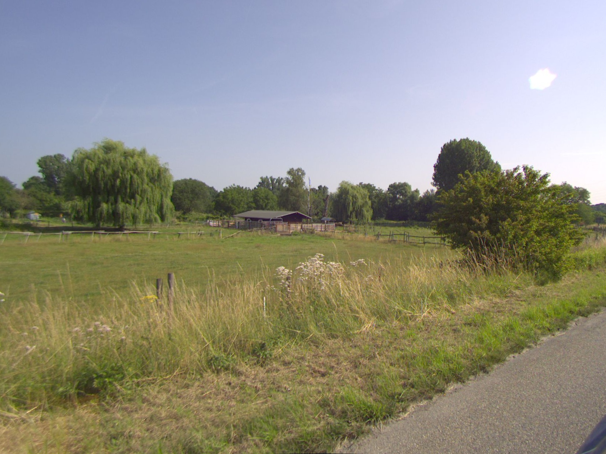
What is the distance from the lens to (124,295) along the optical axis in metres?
14.7

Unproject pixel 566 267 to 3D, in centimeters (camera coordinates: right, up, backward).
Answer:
(805, -120, -1111)

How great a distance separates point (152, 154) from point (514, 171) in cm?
6023

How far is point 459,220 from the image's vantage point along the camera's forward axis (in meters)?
13.4

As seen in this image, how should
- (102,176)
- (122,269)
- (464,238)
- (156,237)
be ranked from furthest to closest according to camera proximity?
(102,176) > (156,237) > (122,269) > (464,238)

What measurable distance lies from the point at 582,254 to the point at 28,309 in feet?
61.0

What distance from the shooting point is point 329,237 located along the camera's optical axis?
5672 cm

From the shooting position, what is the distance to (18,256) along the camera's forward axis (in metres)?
28.2

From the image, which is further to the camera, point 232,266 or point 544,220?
point 232,266

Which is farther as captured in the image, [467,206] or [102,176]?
[102,176]

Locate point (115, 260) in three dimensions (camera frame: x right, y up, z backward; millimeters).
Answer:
(-12631, -2195, -26094)

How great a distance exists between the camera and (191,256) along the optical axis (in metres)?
29.6

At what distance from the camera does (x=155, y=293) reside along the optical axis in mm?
15144

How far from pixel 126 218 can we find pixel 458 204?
5146cm

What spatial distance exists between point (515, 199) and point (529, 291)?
419 centimetres

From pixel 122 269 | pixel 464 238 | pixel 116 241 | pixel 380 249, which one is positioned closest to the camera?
pixel 464 238

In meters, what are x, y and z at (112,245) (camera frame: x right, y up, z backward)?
(-18.85, -1.79, -38.32)

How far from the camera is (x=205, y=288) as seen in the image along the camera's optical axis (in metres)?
16.4

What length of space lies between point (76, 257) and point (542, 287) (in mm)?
29053

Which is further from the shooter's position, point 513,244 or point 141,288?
point 141,288

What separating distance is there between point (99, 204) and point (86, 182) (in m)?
4.08

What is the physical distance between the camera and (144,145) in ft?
191

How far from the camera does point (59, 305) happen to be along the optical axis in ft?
41.1
